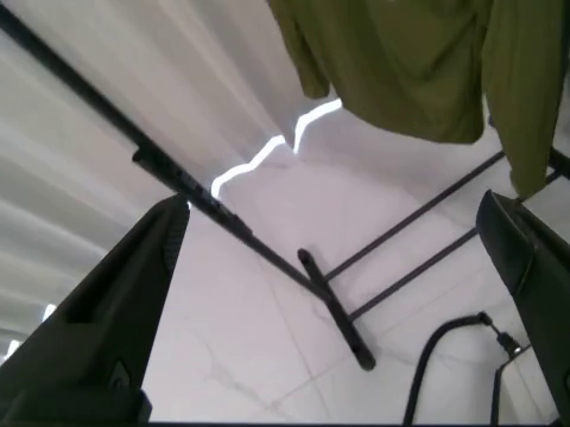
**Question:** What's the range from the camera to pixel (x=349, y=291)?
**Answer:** In camera coordinates, pixel (x=349, y=291) has a depth of 110.4 centimetres.

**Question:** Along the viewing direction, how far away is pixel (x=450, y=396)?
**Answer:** Pixel (x=450, y=396) is at a depth of 86.6 centimetres.

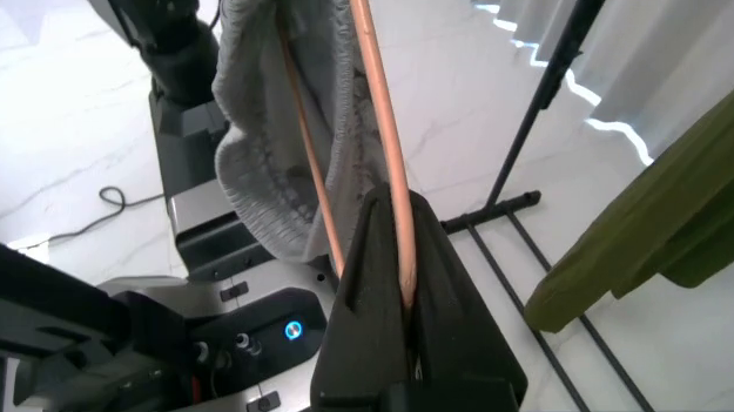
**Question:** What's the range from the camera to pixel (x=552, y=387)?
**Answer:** In camera coordinates, pixel (x=552, y=387) has a depth of 94.0 centimetres.

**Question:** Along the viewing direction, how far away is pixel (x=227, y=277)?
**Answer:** Pixel (x=227, y=277) is at a depth of 37.6 centimetres.

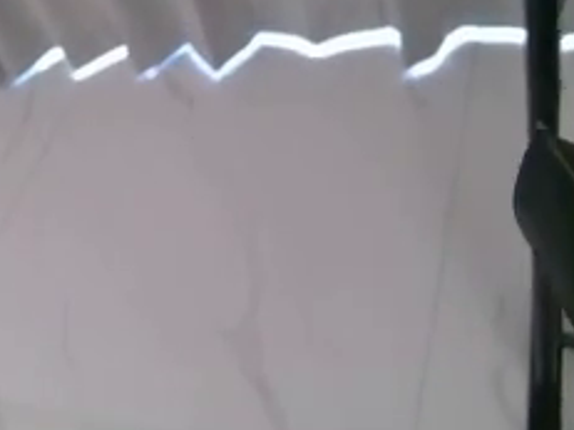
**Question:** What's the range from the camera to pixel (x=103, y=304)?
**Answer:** In camera coordinates, pixel (x=103, y=304) has a depth of 132.4 centimetres.

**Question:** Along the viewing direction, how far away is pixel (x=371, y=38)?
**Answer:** Pixel (x=371, y=38) is at a depth of 158.5 centimetres.

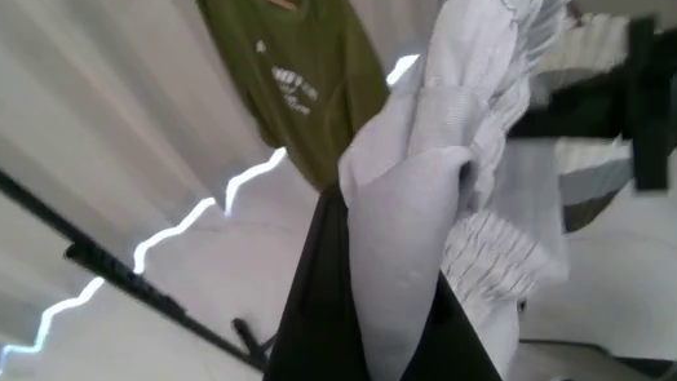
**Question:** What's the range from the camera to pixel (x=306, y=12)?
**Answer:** In camera coordinates, pixel (x=306, y=12) has a depth of 49.4 centimetres.

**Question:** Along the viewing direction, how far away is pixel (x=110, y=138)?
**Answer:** Pixel (x=110, y=138) is at a depth of 121.5 centimetres.

